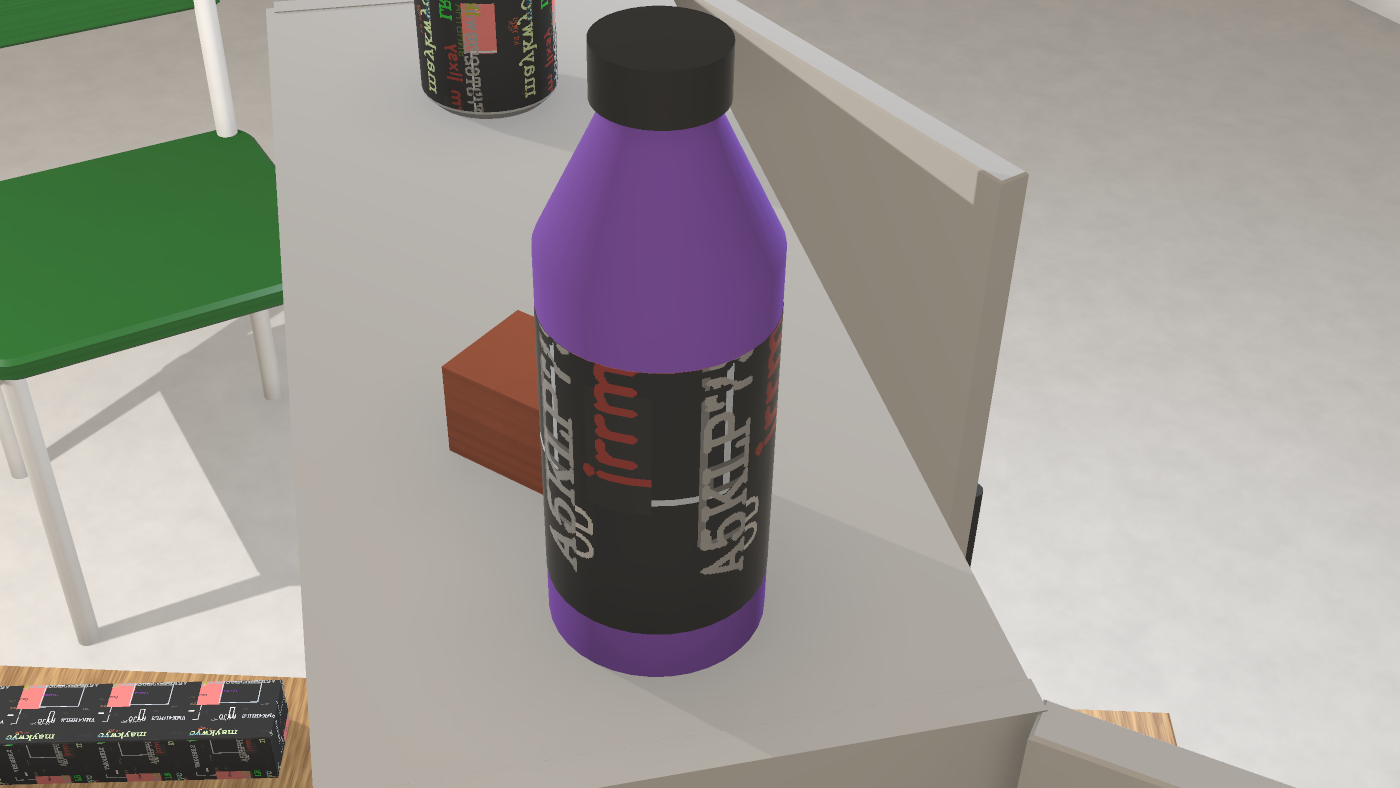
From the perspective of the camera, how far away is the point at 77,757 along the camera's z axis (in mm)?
989

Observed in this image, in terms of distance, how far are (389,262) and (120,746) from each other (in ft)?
1.853

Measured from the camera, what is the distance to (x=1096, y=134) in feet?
10.710

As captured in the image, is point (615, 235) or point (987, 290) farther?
point (987, 290)

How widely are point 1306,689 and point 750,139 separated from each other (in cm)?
165.2

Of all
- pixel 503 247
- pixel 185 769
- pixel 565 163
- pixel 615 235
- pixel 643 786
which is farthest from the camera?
pixel 185 769

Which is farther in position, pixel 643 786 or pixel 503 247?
pixel 503 247

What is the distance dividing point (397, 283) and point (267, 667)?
5.480ft

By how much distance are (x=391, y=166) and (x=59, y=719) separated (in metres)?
0.561

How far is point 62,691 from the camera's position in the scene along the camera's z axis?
1013mm

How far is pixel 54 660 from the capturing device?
82.59 inches

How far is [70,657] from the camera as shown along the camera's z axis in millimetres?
2102

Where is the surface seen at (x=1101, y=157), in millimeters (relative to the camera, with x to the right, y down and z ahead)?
(784, -462, 3191)

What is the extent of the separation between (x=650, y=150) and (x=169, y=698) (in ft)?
2.587

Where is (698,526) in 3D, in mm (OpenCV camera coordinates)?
(0, 30, 374)

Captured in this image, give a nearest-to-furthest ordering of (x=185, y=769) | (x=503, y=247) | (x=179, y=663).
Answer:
(x=503, y=247) → (x=185, y=769) → (x=179, y=663)

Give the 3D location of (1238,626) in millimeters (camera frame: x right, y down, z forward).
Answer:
(722, 312, 2190)

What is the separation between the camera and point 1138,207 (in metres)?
3.045

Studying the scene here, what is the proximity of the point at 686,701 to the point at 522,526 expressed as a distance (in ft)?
0.251

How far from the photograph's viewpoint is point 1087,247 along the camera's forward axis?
2.931m

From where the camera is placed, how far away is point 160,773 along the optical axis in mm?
1002

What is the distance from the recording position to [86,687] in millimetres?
1016

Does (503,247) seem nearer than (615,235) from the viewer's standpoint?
No
